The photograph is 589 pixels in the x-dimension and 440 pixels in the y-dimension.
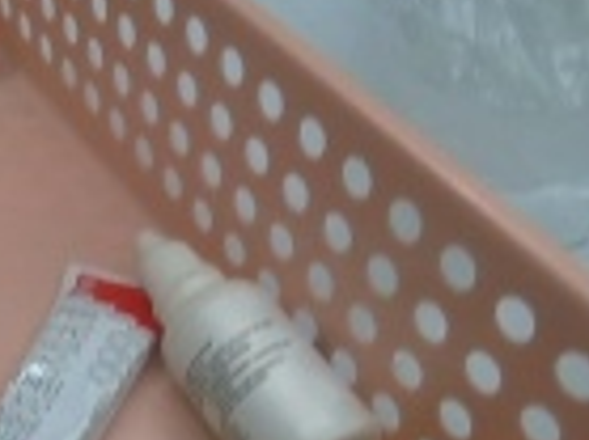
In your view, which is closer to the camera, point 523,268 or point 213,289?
point 523,268

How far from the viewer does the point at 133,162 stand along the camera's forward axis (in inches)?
10.79

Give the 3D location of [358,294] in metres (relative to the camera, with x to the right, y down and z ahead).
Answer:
(0.013, 0.017, 0.211)

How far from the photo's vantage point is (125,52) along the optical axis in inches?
10.16

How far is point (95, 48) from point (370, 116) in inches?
4.43

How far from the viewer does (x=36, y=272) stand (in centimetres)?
25.3

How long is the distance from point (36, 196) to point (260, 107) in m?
0.092

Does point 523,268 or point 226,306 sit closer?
point 523,268

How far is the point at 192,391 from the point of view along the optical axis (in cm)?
21.5

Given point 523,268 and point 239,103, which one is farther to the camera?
point 239,103

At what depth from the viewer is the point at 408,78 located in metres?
0.353

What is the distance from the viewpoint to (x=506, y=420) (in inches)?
7.37

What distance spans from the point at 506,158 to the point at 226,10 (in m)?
0.142

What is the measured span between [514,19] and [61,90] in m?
0.189

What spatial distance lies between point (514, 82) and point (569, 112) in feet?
0.073

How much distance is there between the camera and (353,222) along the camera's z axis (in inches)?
8.07

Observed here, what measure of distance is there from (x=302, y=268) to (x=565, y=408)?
2.82 inches

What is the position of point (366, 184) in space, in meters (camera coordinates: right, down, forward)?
(0.014, -0.007, 0.200)

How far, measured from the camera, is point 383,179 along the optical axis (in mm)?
195

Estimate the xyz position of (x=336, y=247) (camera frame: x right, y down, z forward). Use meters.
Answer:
(0.009, 0.006, 0.213)

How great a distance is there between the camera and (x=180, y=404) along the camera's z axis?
22.9 centimetres
